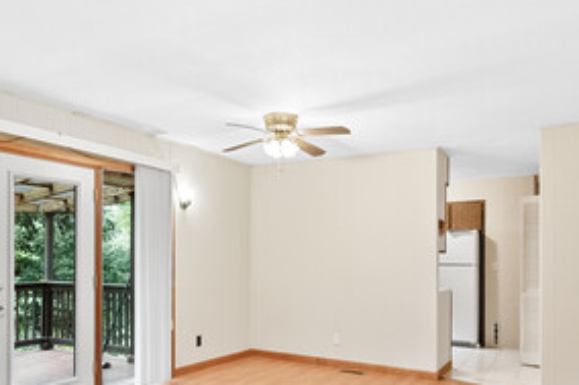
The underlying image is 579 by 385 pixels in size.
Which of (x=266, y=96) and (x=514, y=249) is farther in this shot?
(x=514, y=249)

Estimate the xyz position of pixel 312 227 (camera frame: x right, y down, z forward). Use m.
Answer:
(0.29, 0.49, 6.17)

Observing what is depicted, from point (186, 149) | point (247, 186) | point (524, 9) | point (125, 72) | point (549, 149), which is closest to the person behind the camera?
point (524, 9)

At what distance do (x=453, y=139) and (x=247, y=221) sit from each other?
282cm

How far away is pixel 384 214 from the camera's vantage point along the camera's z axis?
18.9 feet

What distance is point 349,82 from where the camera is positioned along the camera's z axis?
12.0ft

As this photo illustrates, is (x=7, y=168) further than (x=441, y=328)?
No

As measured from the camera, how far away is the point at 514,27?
9.40ft

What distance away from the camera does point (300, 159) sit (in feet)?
20.5

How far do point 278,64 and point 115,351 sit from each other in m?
4.58

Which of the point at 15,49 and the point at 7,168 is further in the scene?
the point at 7,168

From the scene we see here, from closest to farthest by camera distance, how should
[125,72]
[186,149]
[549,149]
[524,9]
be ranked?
[524,9] < [125,72] < [549,149] < [186,149]

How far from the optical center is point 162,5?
2.62 m

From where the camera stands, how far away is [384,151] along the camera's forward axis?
578 cm

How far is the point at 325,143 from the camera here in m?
5.47

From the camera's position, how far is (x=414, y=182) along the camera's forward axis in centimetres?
562

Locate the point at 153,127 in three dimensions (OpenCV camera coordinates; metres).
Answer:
(-1.35, -0.60, 4.87)

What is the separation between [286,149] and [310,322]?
2.72 meters

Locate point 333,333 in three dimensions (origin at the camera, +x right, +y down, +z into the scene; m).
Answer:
(0.54, 1.80, 5.85)

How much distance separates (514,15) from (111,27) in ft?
7.18

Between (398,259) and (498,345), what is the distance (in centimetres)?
301

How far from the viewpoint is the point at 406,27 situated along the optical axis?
286 cm

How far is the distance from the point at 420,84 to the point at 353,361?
348cm
